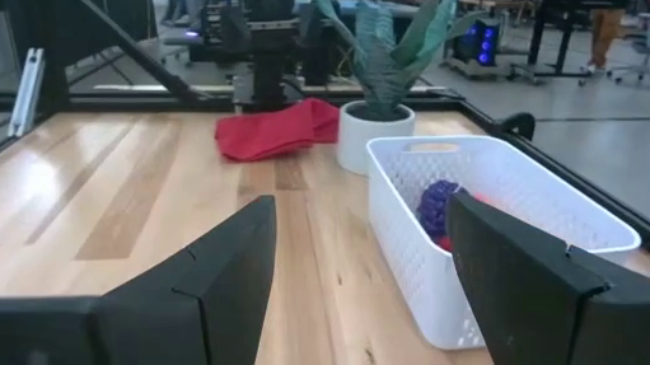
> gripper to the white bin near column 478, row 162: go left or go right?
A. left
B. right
B. right
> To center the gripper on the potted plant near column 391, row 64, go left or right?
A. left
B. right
B. right
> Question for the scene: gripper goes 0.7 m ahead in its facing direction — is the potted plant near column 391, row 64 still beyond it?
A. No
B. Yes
A. No
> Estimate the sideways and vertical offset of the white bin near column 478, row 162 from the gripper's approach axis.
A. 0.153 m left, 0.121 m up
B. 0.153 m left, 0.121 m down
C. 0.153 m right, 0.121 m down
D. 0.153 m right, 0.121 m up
C. 0.153 m right, 0.121 m down
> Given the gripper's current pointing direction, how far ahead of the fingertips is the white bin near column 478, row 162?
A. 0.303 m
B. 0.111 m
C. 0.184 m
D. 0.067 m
A. 0.303 m
